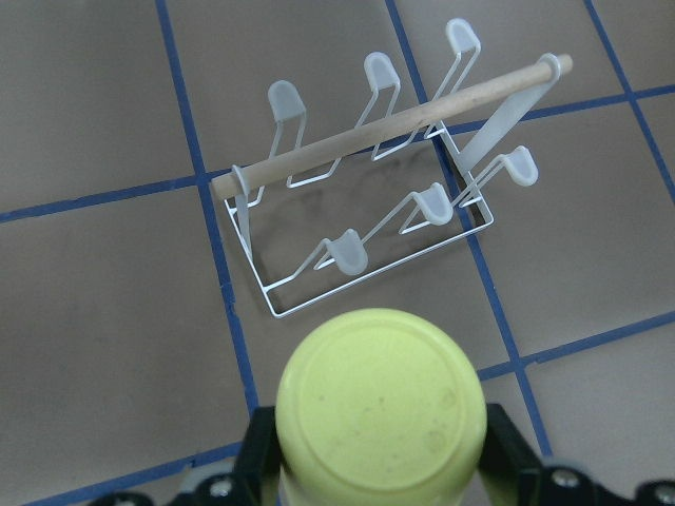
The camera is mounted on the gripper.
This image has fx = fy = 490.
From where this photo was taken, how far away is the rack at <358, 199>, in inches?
18.7

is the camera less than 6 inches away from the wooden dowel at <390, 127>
No.

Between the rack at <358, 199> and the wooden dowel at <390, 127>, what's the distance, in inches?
7.0

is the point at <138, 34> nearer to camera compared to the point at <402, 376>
No.

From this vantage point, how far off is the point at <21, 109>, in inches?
17.9

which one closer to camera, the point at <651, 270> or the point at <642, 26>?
point at <651, 270>

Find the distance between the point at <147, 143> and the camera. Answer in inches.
18.2

